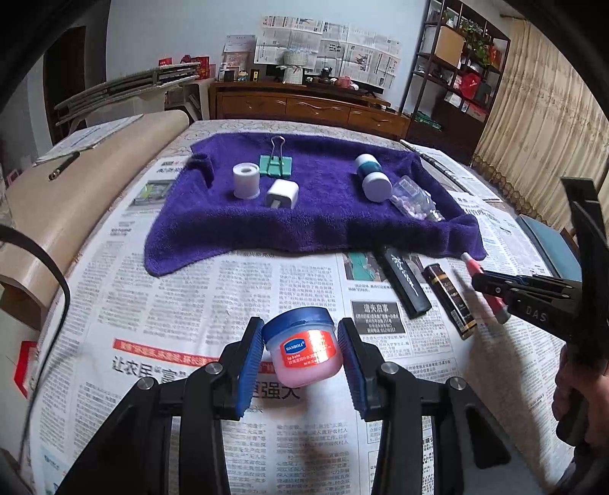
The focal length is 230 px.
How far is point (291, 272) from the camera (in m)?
0.191
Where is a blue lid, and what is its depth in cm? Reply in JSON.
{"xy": [305, 315], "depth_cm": 11.0}
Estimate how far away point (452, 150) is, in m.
2.032
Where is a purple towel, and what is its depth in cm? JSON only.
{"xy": [201, 222], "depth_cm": 17.4}
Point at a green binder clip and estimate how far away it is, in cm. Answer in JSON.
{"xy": [273, 165], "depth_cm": 27.9}
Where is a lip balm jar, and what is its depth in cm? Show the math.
Pixel: (299, 339)
Endpoints: (271, 358), (335, 334)
Span in the image = √((335 − 271)² + (358 − 334)²) = 68 px
Actual span ≈ 3.2 cm
Depth = focal length × actual span / span in the image = 230 × 3.2 / 68 = 10.8 cm
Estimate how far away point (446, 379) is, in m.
0.141
